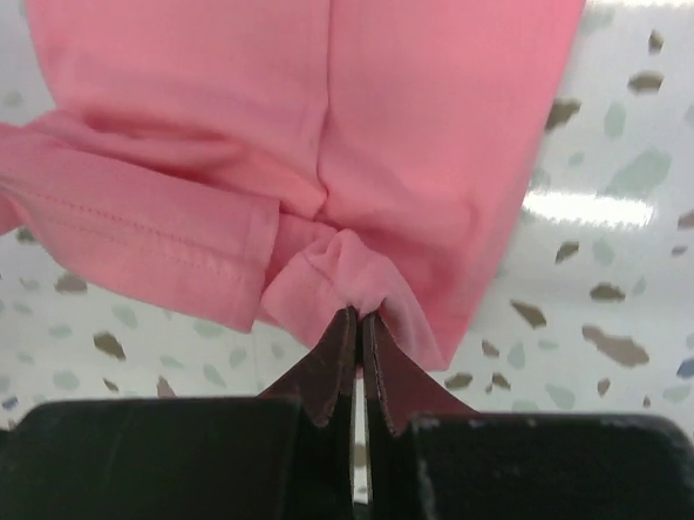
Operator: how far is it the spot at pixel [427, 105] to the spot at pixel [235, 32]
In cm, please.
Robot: 7.5 cm or so.
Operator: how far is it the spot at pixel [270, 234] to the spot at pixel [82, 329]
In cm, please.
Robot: 15.4 cm or so.
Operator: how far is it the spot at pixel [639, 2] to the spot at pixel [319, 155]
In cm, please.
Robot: 11.7 cm or so.
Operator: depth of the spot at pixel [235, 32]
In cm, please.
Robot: I'd say 17.0 cm.
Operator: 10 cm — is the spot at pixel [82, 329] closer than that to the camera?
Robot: no
